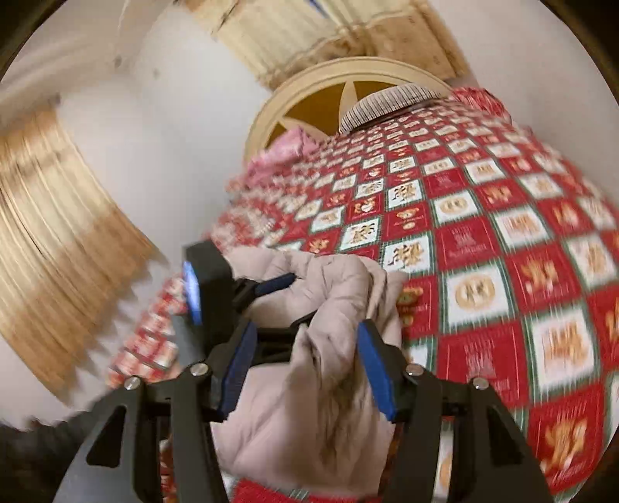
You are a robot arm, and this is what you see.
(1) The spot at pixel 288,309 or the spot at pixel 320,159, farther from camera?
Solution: the spot at pixel 320,159
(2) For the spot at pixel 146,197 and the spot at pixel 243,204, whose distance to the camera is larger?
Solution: the spot at pixel 146,197
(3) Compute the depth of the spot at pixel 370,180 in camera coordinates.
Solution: roughly 61.2 centimeters
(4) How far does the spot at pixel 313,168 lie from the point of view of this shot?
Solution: roughly 105.2 centimeters
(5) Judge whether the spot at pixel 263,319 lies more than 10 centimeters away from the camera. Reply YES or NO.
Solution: YES
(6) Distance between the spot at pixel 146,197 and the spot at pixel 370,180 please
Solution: roughly 190.8 centimeters
